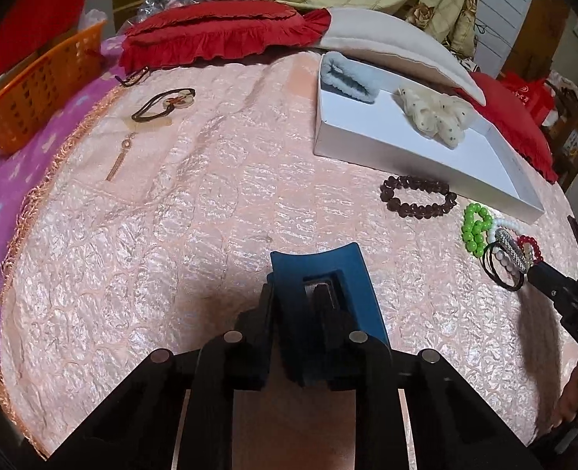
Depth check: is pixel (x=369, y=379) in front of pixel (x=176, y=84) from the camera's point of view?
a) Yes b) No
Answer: a) Yes
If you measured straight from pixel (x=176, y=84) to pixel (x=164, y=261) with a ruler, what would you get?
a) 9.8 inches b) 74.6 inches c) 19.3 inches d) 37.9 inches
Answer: a) 9.8 inches
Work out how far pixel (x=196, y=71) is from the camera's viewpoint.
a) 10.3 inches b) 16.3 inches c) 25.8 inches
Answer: a) 10.3 inches
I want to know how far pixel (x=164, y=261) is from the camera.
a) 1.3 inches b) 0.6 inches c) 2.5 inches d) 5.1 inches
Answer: d) 5.1 inches
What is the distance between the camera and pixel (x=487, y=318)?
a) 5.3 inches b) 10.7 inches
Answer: a) 5.3 inches
